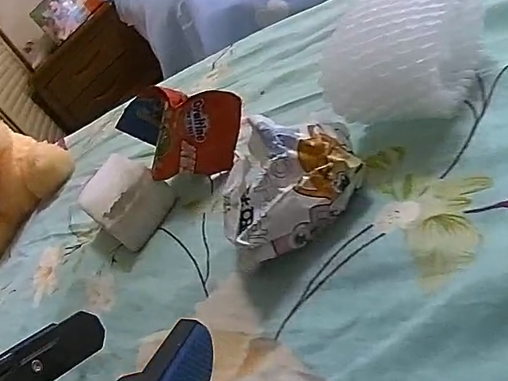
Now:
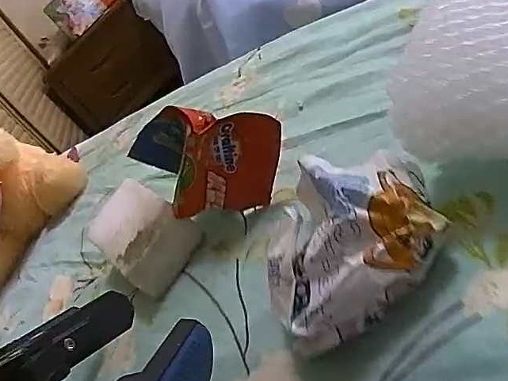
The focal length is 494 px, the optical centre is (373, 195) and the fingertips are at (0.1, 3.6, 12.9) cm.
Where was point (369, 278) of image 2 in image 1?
[297, 203]
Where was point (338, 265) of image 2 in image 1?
[274, 194]
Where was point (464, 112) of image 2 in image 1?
[373, 79]
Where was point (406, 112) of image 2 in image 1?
[332, 81]
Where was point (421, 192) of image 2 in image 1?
[344, 144]
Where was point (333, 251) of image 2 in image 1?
[270, 183]
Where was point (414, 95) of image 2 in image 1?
[337, 67]
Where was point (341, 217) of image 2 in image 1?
[276, 156]
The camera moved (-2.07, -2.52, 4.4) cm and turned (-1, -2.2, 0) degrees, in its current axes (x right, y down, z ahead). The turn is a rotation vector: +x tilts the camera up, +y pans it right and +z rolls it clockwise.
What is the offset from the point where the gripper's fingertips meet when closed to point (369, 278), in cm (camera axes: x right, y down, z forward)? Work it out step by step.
In image 1: (297, 203)
Lens distortion: small
With the camera's turn undone = (297, 203) rotated by (1, 2.2, 0) degrees = (316, 194)
Parallax in y = 194 − 278 = -84 px
Pixels from centre = 194 − 195 = -1 px
Depth = (focal length × move down − pixels from centre × move ahead) / parallax = (494 × (-2.52) − (-1) × 4.4) / (-84) = (-1244.88 − (-4.4)) / (-84) = -1240.48 / (-84) = 14.8 cm
Right of the camera = (x − centre x) × depth / focal length = (369 − 373) × 14.8 / 494 = -0.1 cm
Down from the camera = (y − centre y) × depth / focal length = (278 − 195) × 14.8 / 494 = 2.5 cm
From the fingertips = (right, down, depth) − fingertips = (-0.1, 2.5, 14.8) − (0.1, 3.6, 12.9) = (-0.2, -1.1, 1.9) cm
Would closing now pinch that exact spot? no
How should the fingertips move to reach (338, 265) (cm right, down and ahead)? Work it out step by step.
In image 1: (274, 194)
Lens distortion: small
With the camera's turn undone = (274, 194) rotated by (1, 2.2, 0) degrees = (294, 185)
Parallax in y = 185 − 265 = -80 px
Pixels from centre = 185 − 195 = -10 px
Depth = (focal length × move down − pixels from centre × move ahead) / parallax = (494 × (-2.52) − (-10) × 4.4) / (-80) = (-1244.88 − (-44)) / (-80) = -1200.88 / (-80) = 15.0 cm
Right of the camera = (x − centre x) × depth / focal length = (338 − 373) × 15.0 / 494 = -1.1 cm
Down from the camera = (y − centre y) × depth / focal length = (265 − 195) × 15.0 / 494 = 2.1 cm
From the fingertips = (right, down, depth) − fingertips = (-1.1, 2.1, 15.0) − (0.1, 3.6, 12.9) = (-1.2, -1.5, 2.1) cm
Would closing now pinch that exact spot? no
